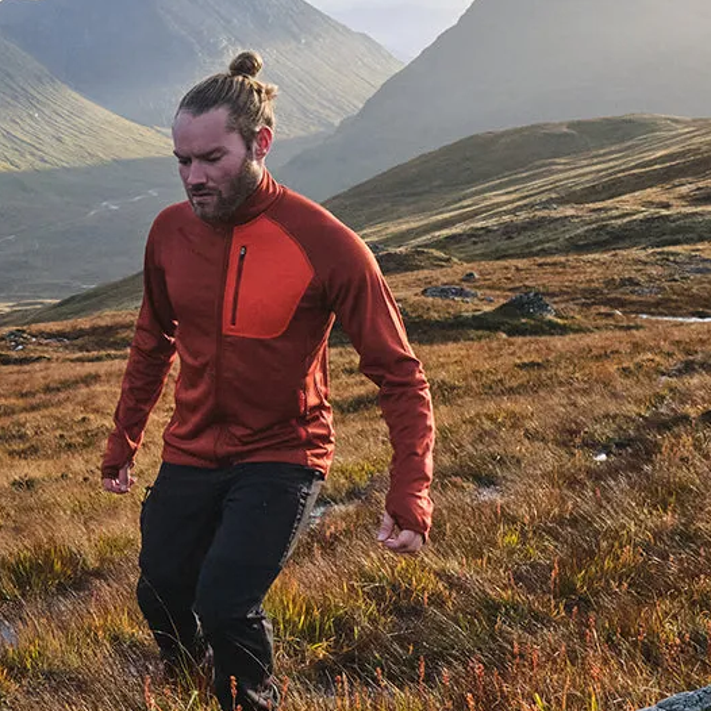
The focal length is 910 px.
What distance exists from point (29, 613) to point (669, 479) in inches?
203

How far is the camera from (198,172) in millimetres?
4152

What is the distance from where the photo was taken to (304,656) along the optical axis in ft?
16.2

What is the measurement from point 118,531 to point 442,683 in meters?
5.44

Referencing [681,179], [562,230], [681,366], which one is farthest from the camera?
[681,179]

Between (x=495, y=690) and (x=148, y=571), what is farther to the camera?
(x=148, y=571)

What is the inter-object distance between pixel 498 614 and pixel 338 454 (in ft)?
24.5

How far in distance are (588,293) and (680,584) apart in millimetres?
33255

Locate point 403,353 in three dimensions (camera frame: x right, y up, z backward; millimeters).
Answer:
(216, 9, -4374)

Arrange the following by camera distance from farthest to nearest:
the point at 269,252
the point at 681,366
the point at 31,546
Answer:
the point at 681,366, the point at 31,546, the point at 269,252

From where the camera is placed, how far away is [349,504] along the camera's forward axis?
9.66 meters

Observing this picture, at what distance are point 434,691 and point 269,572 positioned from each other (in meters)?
0.85

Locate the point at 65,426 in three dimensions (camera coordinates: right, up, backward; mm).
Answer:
(-7605, -1875, -23029)

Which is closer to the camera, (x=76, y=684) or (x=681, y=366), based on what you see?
(x=76, y=684)

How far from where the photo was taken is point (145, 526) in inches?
177

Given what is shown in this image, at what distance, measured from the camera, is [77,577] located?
754 cm

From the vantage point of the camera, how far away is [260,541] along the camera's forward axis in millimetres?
4078

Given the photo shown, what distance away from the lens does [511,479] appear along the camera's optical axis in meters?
9.57

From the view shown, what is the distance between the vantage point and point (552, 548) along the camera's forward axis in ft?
21.0

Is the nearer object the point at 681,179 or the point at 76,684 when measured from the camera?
the point at 76,684

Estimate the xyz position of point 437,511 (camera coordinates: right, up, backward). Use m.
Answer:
(0.69, -1.37, -8.13)

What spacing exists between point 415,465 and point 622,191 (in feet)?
260

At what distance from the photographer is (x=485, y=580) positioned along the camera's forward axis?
5.64m
